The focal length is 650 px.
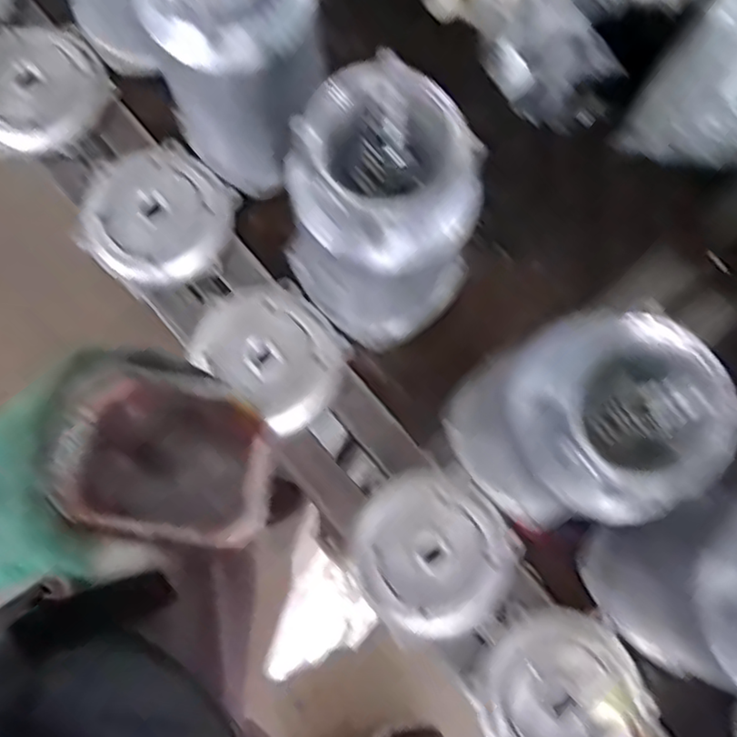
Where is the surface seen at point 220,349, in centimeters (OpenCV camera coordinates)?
(-12.2, -1.6, 54.0)

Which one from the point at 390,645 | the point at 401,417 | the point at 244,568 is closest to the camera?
the point at 401,417

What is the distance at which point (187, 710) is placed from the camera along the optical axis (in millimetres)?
471

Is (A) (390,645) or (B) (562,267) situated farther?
(A) (390,645)

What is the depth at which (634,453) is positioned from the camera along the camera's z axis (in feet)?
1.19

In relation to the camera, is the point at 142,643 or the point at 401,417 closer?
the point at 142,643

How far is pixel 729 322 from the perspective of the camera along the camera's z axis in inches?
22.84

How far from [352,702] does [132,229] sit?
40.69 inches

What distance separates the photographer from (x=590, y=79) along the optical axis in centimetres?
57.6

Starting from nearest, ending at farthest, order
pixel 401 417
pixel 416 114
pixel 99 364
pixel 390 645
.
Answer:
pixel 99 364 → pixel 416 114 → pixel 401 417 → pixel 390 645

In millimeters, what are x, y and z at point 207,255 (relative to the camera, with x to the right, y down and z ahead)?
(-141, -99, 578)

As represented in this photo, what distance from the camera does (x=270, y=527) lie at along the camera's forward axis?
1307 millimetres

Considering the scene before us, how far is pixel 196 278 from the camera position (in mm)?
574

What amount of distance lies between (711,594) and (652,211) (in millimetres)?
364

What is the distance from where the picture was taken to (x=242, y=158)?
1.789ft

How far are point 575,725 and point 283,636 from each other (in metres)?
0.64

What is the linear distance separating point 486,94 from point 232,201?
26.9cm

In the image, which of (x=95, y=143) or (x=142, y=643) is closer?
(x=142, y=643)

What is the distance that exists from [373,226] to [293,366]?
19.6 cm

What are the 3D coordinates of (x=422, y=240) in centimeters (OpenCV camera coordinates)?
(3.4, -8.1, 41.0)

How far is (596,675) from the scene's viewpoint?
19.05 inches

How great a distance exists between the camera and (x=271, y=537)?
1307mm

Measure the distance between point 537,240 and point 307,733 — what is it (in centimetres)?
106.8
